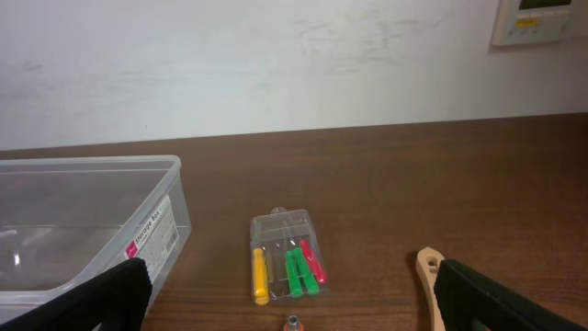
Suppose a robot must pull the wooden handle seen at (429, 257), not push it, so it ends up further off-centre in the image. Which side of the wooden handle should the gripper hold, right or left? right
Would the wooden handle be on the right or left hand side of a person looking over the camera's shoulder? right
